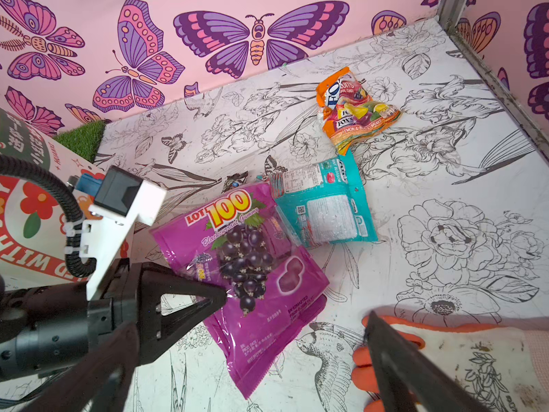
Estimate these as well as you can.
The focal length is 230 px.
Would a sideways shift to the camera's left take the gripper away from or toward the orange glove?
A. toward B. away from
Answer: B
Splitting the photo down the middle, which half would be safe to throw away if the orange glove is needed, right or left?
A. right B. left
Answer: B
